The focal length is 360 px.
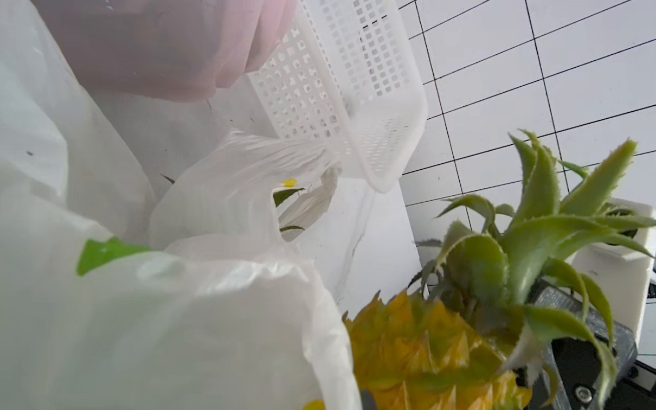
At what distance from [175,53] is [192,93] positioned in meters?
0.036

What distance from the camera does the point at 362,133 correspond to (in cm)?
49.1

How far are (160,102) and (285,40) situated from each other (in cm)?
11.0

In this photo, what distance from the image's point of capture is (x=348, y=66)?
52.7cm

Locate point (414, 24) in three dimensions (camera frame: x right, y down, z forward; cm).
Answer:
(15.7, -30.3, 64.3)

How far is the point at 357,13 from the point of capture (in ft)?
1.615

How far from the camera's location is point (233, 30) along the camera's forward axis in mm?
228

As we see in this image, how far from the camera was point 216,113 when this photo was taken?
0.329m

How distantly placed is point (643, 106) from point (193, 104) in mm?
593

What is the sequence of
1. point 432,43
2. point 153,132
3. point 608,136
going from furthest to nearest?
point 432,43 > point 608,136 > point 153,132

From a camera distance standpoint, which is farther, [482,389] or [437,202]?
[437,202]

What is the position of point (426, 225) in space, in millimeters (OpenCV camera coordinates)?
(196, 36, 710)

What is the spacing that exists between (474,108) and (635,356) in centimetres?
49.8

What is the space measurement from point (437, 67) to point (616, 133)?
28.7 centimetres

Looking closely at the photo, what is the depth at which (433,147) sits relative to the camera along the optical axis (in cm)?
66.8

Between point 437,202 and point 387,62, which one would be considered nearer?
point 387,62

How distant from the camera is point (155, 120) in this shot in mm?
281

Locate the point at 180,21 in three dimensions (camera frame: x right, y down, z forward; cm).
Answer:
(-8.6, -10.1, 21.5)

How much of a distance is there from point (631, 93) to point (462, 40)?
255 millimetres

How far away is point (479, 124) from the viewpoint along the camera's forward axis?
618 millimetres

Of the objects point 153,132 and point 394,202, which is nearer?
point 153,132

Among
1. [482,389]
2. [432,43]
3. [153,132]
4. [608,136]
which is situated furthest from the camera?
[432,43]

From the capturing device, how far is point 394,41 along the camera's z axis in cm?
49.5
